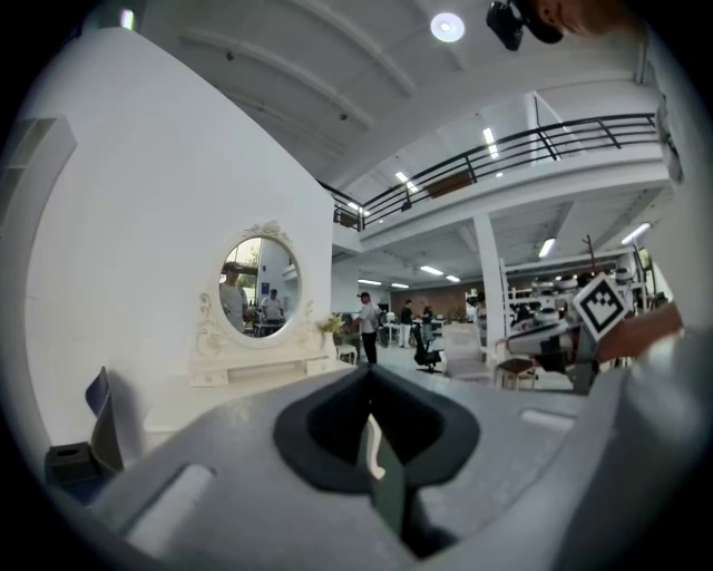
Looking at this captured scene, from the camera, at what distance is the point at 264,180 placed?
965 millimetres

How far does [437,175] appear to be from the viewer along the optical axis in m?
2.832

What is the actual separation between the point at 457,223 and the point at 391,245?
56.56 inches

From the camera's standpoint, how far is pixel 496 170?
2218mm

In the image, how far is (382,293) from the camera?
17.697 feet

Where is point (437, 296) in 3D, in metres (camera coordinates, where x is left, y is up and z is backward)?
(-2.629, -0.463, -5.619)

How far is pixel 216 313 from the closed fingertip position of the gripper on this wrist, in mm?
1056

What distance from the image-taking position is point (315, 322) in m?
1.217

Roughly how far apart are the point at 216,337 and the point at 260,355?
0.282 meters

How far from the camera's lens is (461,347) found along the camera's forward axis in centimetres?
210.3

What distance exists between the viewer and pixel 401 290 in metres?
5.548

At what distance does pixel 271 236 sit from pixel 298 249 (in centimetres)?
20.9

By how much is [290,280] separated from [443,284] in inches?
226.25

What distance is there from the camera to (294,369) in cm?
94.4

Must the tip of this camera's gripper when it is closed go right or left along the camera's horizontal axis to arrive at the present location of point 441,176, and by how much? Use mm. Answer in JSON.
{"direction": "right", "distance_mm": 1619}

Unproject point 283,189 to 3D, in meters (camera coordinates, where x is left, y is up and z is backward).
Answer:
(0.579, 0.691, -1.077)

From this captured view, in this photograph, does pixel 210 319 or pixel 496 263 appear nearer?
pixel 210 319

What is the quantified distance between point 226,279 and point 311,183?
993mm

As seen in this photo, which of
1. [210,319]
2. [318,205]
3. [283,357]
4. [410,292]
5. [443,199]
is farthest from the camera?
[410,292]

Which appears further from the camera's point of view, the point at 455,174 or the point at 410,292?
the point at 410,292

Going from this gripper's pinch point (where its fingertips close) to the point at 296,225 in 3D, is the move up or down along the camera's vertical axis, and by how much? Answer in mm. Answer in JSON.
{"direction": "up", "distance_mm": 477}

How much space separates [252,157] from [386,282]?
4836 millimetres

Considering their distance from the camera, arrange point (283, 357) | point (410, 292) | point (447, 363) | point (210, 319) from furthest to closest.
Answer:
point (410, 292)
point (447, 363)
point (283, 357)
point (210, 319)

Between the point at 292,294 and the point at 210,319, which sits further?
the point at 292,294

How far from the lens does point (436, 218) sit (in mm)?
2724

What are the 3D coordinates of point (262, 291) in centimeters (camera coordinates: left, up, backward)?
(66.4, -5.8, -102.1)

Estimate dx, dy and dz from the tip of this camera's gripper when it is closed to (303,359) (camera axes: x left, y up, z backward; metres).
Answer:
(0.375, -0.426, -0.855)
